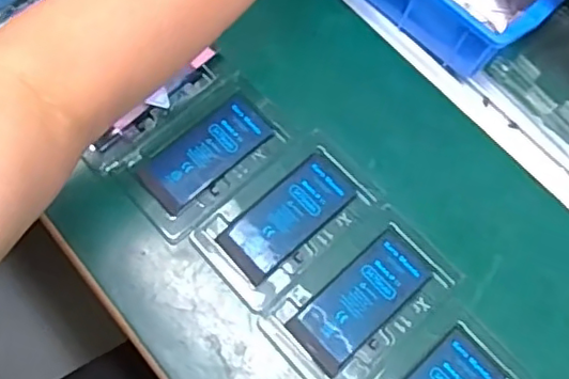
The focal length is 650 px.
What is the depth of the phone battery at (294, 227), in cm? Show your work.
Edge pixels: (235, 264), (339, 168)
Actual span ~ 10.1 cm
Apparent span = sqrt((339 - 235)**2 + (264 - 168)**2) = 142 px
Depth = focal length * actual span / apparent span = 650 * 10.1 / 142 = 46.2 cm
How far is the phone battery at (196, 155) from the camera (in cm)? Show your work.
Edge pixels: (150, 195), (256, 109)
Actual span ~ 10.1 cm
Apparent span = sqrt((256 - 150)**2 + (195 - 109)**2) = 136 px
Depth = focal length * actual span / apparent span = 650 * 10.1 / 136 = 48.3 cm
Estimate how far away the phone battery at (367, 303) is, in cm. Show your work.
Edge pixels: (308, 354), (415, 249)
Actual span ~ 10.2 cm
Apparent span = sqrt((415 - 308)**2 + (354 - 249)**2) = 150 px
Depth = focal length * actual span / apparent span = 650 * 10.2 / 150 = 44.2 cm
